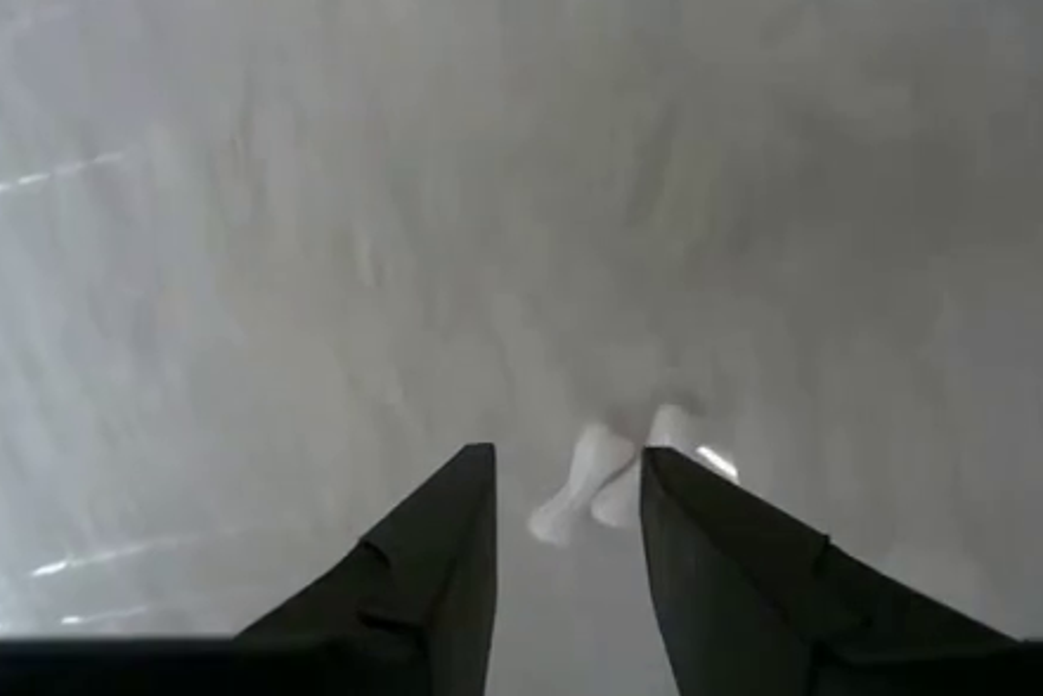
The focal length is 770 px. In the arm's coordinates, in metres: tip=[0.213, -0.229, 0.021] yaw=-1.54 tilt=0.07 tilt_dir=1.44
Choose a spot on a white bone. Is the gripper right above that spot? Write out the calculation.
White bone: at (582, 484)
Going straight down, the gripper lands at: (570, 407)
Error right in the image ≈ 0.003 m
Error up in the image ≈ -0.016 m
Image right, in the arm's axes = (cos(yaw), sin(yaw)) = (cos(-1.54), sin(-1.54)) = (0.031, -1.000)
Image up, in the arm's axes = (-sin(yaw), cos(yaw)) = (1.000, 0.031)
Move = error right · image right + error up · image up = 0.003 · (0.031, -1.000) + (-0.016) · (1.000, 0.031) = (-0.016, -0.003) m
New position = tip + move = (0.213, -0.229) + (-0.016, -0.003) = (0.197, -0.232) m
Length of the move = √((-0.016)² + (-0.003)²) = 0.016 m
Lined up (within 0.02 m)? 0.016 < 0.02, so yes
